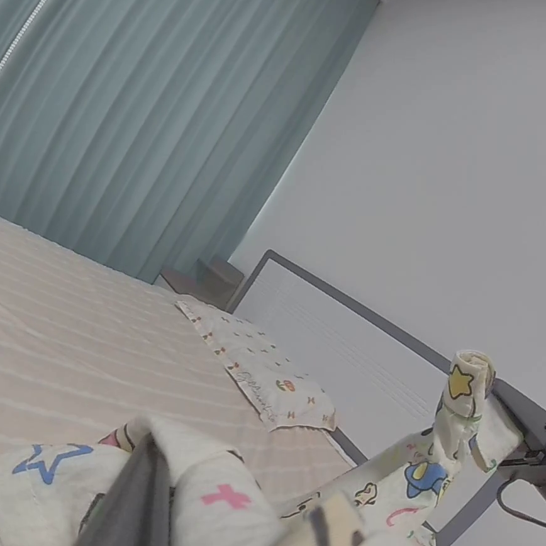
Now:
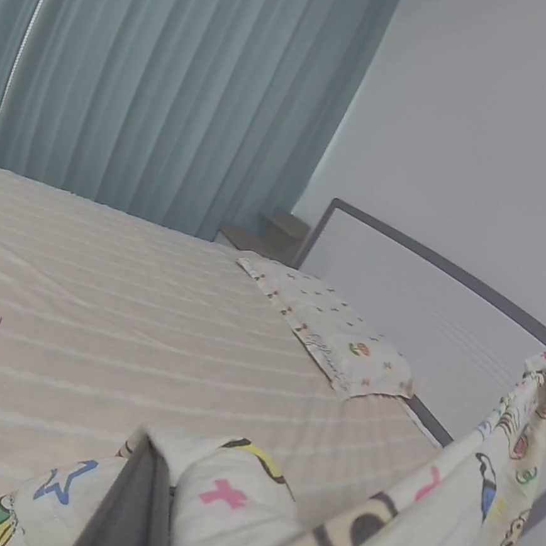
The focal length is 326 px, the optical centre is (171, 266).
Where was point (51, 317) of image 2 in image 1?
[8, 345]
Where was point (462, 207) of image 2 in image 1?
[381, 262]
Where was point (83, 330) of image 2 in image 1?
[38, 359]
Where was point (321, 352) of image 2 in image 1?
[251, 388]
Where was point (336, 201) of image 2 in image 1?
[270, 253]
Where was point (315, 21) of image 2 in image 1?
[264, 88]
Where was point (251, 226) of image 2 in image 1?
[189, 272]
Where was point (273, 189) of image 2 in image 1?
[213, 238]
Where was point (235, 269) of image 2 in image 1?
[173, 311]
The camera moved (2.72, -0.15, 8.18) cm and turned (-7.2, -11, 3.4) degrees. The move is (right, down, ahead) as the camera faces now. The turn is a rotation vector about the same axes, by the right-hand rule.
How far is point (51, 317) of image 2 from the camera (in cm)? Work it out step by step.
In image 1: (8, 345)
Lens distortion: too large to triangulate
Depth ~ 57.2 cm
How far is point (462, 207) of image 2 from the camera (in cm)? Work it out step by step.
In image 1: (381, 262)
Lens distortion: too large to triangulate
Depth ~ 91.5 cm
